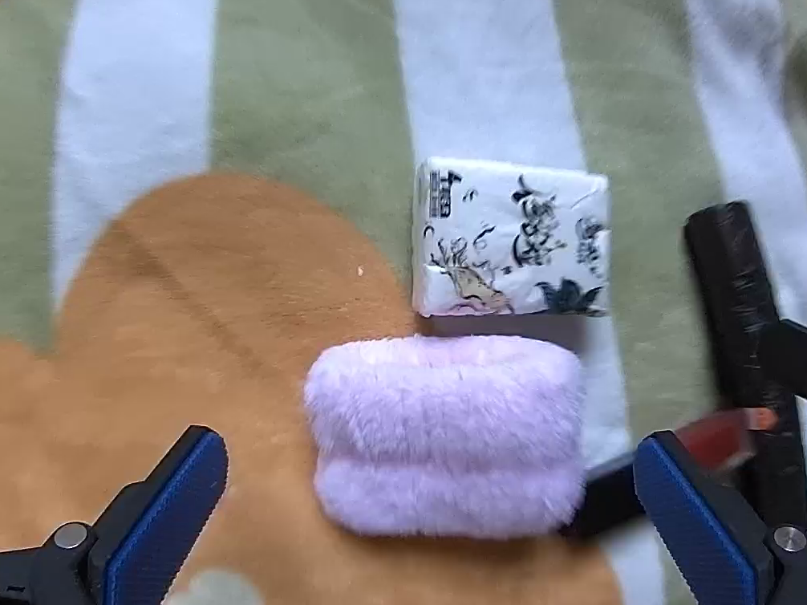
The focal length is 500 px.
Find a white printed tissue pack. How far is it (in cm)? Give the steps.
Position in the image: (513, 241)
Edge pixels: (511, 315), (513, 166)
Size in pixels = sqrt((513 - 511)**2 + (315 - 166)**2) = 149 px
True size ~ 4.5 cm
Distance from the camera = focal length * true size / size in pixels = 500 * 4.5 / 149 = 15.1 cm
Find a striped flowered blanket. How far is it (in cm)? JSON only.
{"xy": [303, 66], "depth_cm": 15.7}
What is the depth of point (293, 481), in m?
0.142
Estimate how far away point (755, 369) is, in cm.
15.9
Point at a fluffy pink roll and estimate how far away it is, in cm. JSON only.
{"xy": [446, 439], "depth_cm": 11.9}
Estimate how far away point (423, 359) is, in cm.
13.1
